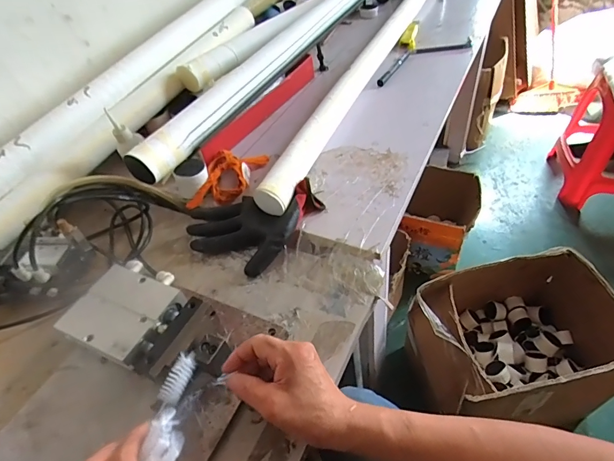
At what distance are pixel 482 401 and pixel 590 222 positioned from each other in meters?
1.329

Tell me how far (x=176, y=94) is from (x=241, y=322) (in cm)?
49.1

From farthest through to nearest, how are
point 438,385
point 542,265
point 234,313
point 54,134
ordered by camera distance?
point 542,265 → point 438,385 → point 54,134 → point 234,313

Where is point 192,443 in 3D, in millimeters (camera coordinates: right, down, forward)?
(-113, 214, 405)

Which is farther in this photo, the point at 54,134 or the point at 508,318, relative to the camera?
the point at 508,318

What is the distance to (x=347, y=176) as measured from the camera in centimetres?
63.4

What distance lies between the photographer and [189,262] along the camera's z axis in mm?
586

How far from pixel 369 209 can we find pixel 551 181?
137.6cm

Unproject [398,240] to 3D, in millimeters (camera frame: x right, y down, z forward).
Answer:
(268, 29, 1110)

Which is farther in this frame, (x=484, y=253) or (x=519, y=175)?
(x=519, y=175)

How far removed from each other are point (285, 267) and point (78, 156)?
0.392 metres

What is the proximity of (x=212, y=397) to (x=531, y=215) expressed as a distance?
143.2cm

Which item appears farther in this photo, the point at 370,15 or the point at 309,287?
the point at 370,15

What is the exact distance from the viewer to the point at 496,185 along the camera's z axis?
5.172 feet

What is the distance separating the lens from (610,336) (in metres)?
0.869

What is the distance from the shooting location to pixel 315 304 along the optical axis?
0.503m

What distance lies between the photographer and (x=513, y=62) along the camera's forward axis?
5.366 ft

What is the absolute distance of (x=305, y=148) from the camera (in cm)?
63.2

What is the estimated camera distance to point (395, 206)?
57.6 centimetres

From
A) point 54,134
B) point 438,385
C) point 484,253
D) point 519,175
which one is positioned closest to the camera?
point 54,134

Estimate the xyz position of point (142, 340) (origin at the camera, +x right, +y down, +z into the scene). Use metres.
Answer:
(-0.183, 0.124, 0.460)

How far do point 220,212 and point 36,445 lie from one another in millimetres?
336

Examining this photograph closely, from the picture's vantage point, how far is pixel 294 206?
0.573m
